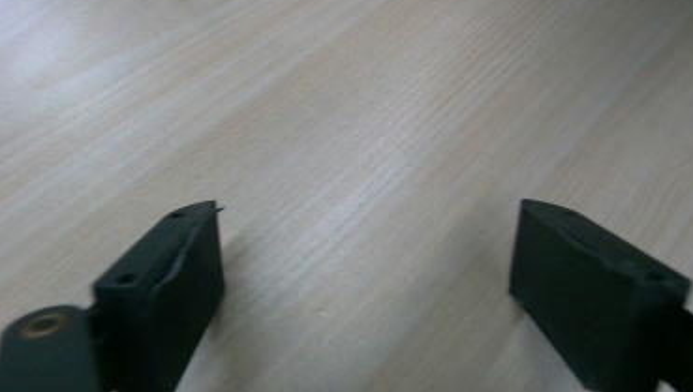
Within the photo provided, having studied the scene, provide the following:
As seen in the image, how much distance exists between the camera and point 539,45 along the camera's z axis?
148 millimetres

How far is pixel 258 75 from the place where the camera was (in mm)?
138

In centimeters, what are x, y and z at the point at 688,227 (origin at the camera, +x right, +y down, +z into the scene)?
(9.9, 0.9, 11.9)

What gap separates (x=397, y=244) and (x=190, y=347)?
6.0 centimetres

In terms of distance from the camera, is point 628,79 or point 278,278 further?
point 628,79

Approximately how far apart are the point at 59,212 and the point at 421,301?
0.347ft

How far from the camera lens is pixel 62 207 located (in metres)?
0.12

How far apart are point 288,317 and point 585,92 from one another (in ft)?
0.40

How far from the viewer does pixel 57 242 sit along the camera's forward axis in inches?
4.39

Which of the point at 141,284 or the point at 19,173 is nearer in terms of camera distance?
the point at 141,284

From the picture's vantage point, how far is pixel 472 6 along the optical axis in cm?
15.5

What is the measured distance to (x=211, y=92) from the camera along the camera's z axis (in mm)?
135

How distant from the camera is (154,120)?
0.13 meters

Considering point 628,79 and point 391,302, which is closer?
point 391,302

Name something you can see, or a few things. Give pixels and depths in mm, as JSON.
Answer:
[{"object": "bare wooden table", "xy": [333, 113], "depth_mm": 133}]

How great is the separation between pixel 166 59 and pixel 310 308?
0.328ft

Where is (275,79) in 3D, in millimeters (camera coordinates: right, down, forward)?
(-24, -39, 138)

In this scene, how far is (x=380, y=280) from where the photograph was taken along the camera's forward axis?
4.33 inches
